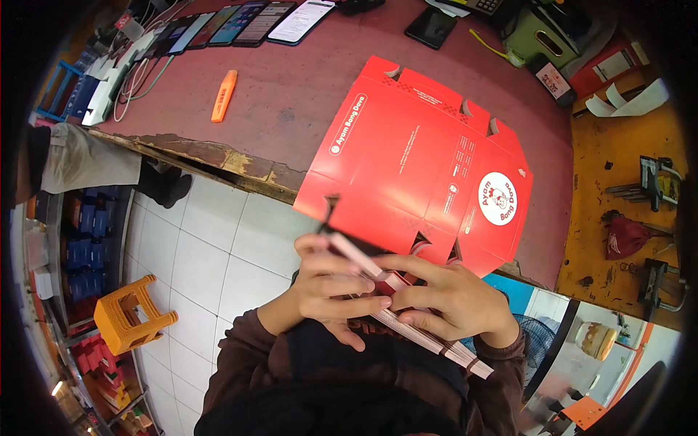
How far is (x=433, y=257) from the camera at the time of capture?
0.294 metres

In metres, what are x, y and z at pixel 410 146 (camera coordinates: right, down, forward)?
(0.079, -0.116, 0.290)

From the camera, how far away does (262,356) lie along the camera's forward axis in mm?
242

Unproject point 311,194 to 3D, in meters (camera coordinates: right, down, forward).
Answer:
(-0.055, -0.046, 0.283)

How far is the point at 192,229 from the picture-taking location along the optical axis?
3.424ft

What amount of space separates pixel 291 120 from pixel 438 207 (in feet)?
0.830

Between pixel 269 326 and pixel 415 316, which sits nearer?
pixel 415 316

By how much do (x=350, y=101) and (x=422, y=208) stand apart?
0.605 ft

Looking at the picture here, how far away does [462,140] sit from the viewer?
29.5 cm

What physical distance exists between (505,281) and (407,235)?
3.529 ft

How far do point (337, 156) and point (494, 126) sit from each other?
0.281 meters

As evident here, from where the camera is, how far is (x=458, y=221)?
0.965 feet

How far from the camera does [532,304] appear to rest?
1145mm

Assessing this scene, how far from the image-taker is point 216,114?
0.284 meters

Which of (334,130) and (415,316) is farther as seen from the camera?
(334,130)

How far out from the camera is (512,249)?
298 millimetres

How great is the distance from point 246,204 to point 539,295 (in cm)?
200.8

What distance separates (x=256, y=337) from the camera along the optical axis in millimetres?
273

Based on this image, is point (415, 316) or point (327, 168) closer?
point (415, 316)

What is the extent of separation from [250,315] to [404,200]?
11.11 inches

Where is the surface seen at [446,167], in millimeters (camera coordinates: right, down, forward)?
(134, -90, 294)
